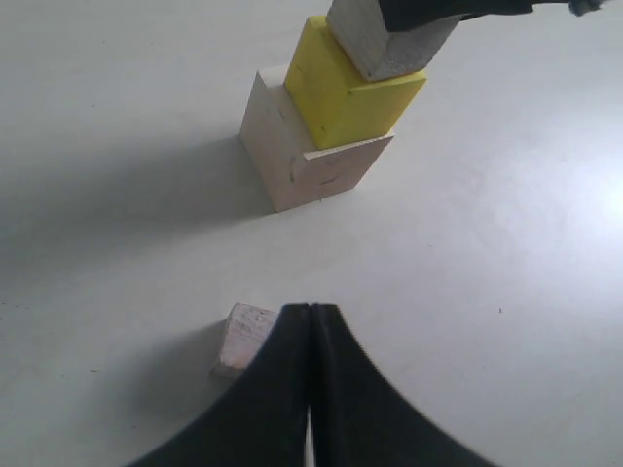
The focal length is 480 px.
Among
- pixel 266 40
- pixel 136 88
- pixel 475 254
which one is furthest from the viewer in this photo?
pixel 266 40

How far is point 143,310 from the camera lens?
1.058 ft

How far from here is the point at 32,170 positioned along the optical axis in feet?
1.126

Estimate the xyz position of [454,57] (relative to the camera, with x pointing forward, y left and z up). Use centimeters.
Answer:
(55.5, -16.5, 17.7)

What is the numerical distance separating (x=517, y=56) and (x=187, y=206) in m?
0.455

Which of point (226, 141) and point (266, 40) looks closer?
point (226, 141)

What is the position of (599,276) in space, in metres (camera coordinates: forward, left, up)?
(0.468, -0.279, -0.063)

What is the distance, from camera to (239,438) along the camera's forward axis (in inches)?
2.51

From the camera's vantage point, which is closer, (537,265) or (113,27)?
(113,27)

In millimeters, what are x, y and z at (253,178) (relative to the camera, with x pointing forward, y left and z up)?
(397, 47, 28)

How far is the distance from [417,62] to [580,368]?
0.304m

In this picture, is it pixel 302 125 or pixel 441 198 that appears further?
pixel 441 198

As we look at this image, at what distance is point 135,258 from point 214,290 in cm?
5.9

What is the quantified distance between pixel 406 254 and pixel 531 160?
208 mm

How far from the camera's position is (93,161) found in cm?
36.1

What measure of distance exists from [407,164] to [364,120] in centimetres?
15.4

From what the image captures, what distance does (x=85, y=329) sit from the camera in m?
0.307

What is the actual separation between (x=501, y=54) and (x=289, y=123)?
0.376 meters

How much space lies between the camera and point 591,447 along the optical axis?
15.01 inches

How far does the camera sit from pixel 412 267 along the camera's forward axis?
1.333 feet

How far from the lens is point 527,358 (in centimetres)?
40.0

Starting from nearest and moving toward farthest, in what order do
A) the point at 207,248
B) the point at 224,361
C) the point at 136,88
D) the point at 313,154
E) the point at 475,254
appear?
1. the point at 224,361
2. the point at 313,154
3. the point at 207,248
4. the point at 136,88
5. the point at 475,254

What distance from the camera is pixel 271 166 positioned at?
372 millimetres
